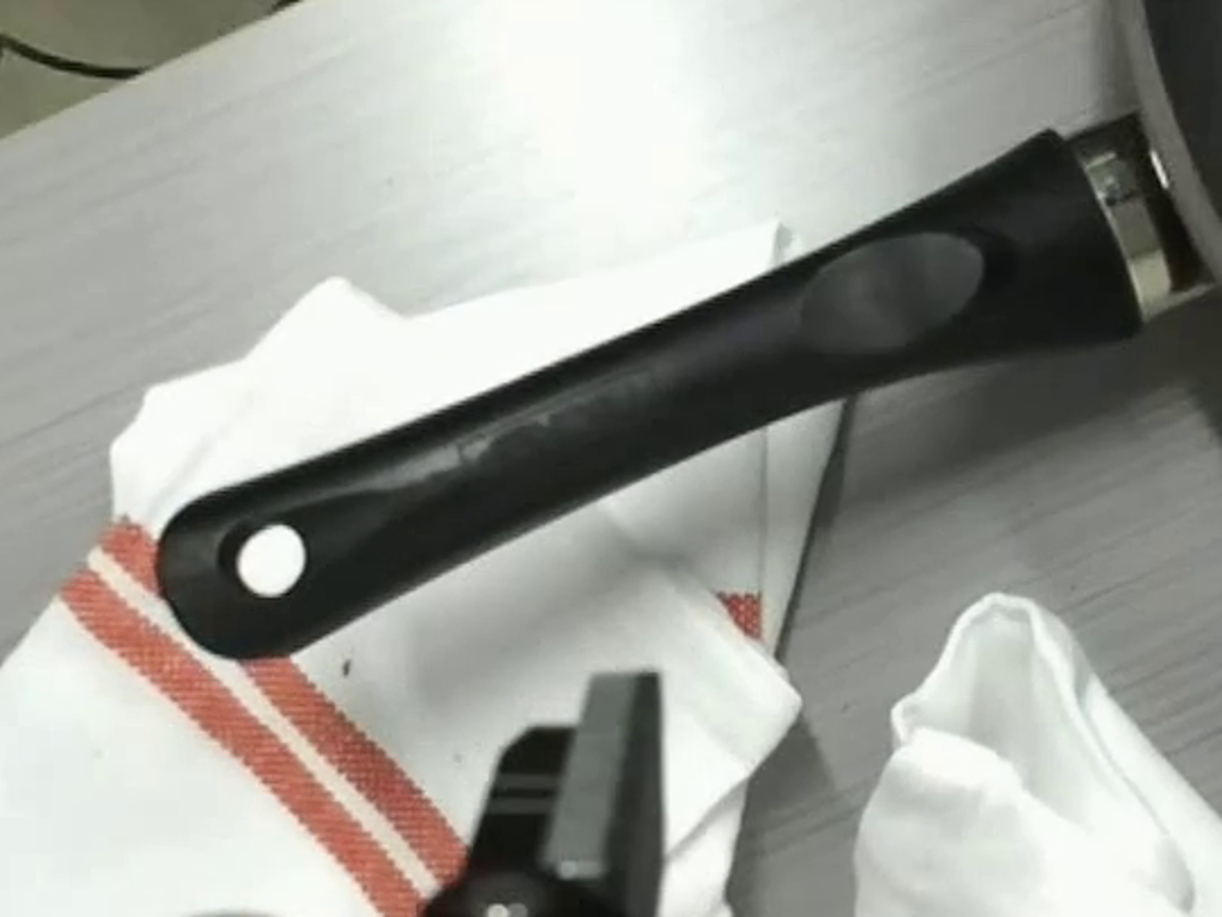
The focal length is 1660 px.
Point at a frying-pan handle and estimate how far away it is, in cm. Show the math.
Location: (684, 395)
Edge pixels: (162, 583), (1170, 203)
Size in pixels = sqrt((1170 - 162)^2 + (583 - 203)^2) = 1077 px
Physical size: about 19.4 cm
Depth = focal length * physical size / size in pixels = 1660 * 19.4 / 1077 = 29.9 cm
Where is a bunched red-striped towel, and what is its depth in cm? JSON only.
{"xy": [1089, 911], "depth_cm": 29.6}
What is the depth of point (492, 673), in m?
0.339
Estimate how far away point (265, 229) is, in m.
0.373
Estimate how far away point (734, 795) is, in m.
0.330
